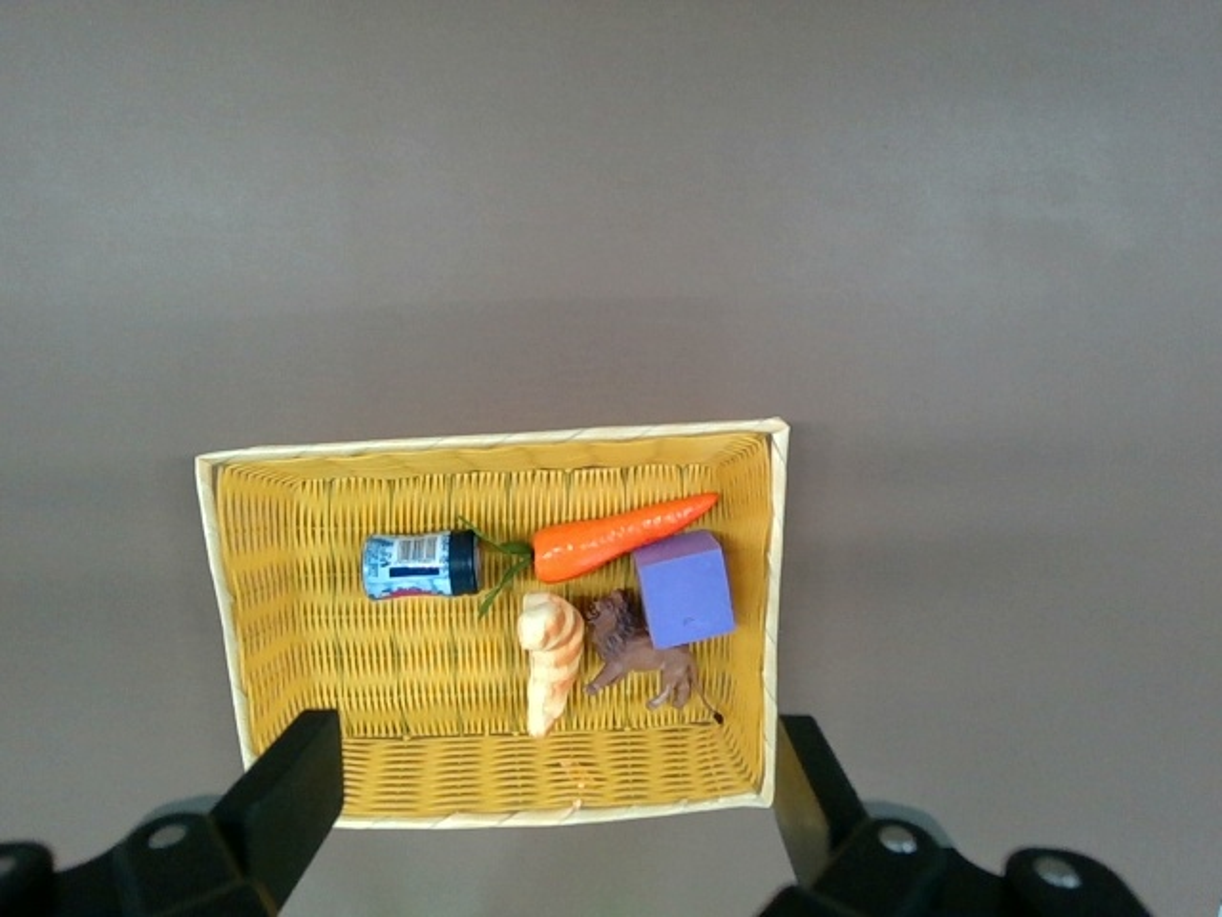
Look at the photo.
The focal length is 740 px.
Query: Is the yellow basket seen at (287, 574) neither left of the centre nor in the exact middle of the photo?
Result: No
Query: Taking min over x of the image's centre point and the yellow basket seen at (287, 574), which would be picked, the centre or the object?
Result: The object
